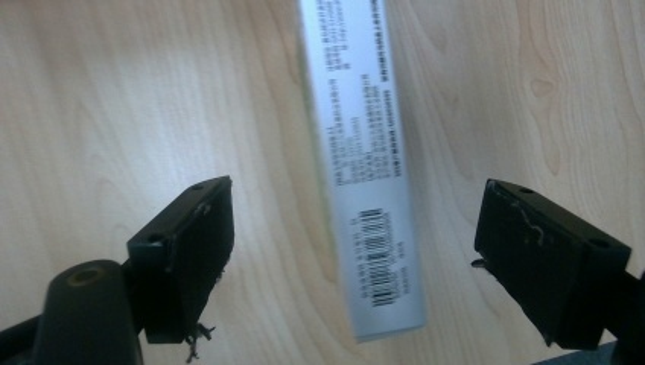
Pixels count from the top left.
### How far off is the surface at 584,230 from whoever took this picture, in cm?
7 cm

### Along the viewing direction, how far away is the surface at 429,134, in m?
0.21 m

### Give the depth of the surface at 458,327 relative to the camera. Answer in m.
0.23 m

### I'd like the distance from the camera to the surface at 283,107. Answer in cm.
20 cm

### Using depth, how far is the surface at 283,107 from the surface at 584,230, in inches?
7 in

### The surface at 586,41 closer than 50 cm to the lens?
yes

